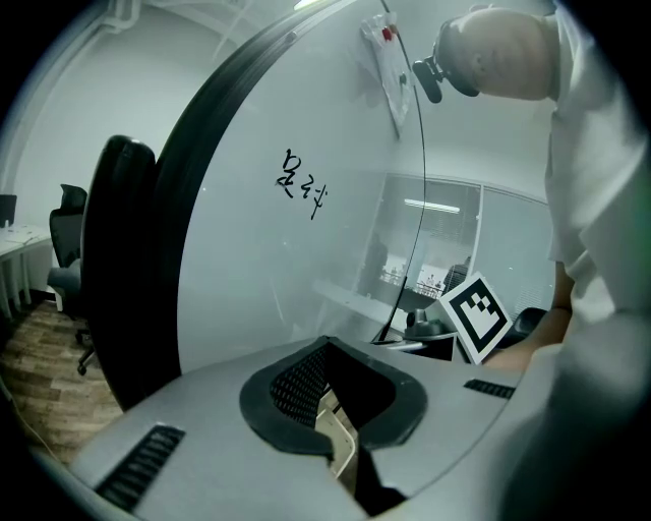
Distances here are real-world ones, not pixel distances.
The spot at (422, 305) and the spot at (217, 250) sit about 186.2 cm from each other.
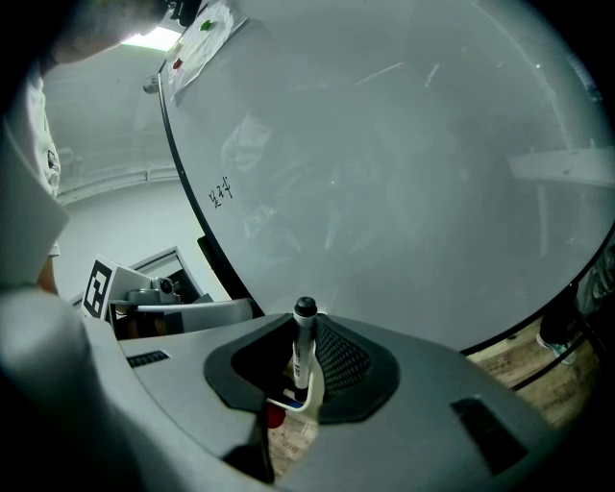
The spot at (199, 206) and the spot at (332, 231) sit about 20.5 cm from each other.
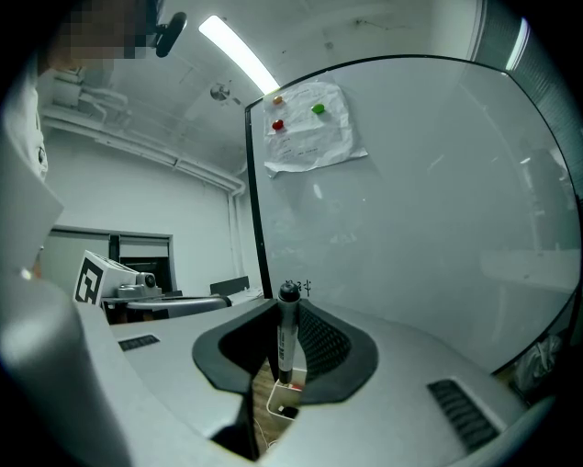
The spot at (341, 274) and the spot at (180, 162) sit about 246.5 cm from each other.
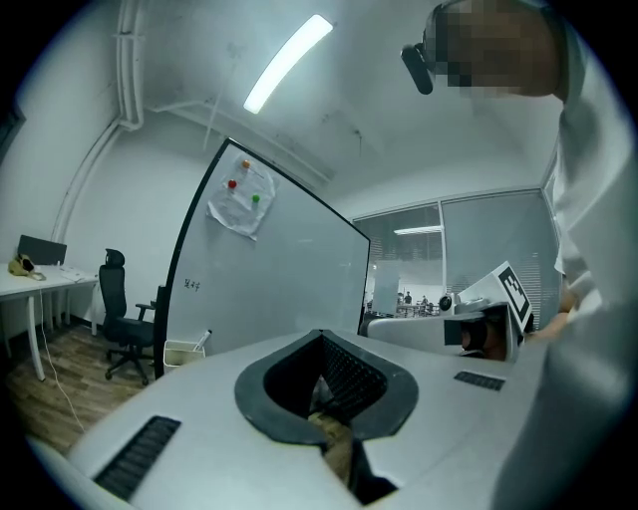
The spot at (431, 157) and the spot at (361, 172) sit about 116.2 cm from each other.
